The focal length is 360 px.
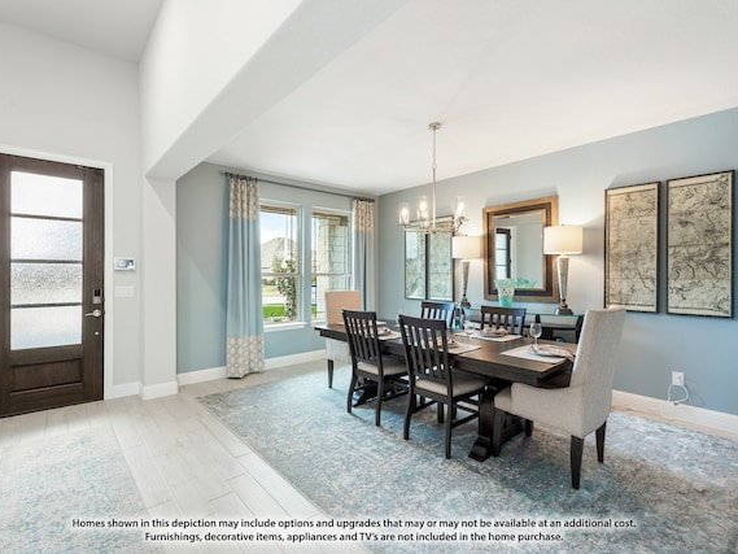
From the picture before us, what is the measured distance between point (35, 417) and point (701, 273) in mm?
5913

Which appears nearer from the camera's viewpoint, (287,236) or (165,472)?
(165,472)

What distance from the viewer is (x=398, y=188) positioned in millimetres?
5873

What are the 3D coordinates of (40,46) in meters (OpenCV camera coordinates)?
(-2.98, -2.09, 3.17)

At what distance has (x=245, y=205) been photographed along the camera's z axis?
4.57 metres

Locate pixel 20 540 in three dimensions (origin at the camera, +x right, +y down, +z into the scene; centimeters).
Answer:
(-170, 128, 170)

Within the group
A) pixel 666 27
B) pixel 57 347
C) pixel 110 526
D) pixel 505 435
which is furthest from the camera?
pixel 57 347

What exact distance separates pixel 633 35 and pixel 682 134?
167 centimetres

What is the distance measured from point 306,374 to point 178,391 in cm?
147

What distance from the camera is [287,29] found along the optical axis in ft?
4.60

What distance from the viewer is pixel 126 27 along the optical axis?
122 inches

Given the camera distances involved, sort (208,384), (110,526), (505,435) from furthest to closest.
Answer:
(208,384) → (505,435) → (110,526)

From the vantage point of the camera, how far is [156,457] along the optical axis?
8.20 ft

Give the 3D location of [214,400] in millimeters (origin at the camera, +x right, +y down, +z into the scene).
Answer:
(-1579, 1256, 3648)

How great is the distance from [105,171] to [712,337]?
18.9ft

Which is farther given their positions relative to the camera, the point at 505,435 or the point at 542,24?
the point at 505,435

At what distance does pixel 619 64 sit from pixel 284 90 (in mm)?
2248

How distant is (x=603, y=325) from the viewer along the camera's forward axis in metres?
2.17

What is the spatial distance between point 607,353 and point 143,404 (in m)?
3.95

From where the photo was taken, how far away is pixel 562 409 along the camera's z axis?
224cm

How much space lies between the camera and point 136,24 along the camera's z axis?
120 inches

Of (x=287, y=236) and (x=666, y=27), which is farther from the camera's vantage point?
(x=287, y=236)

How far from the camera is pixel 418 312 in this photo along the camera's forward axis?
18.5ft
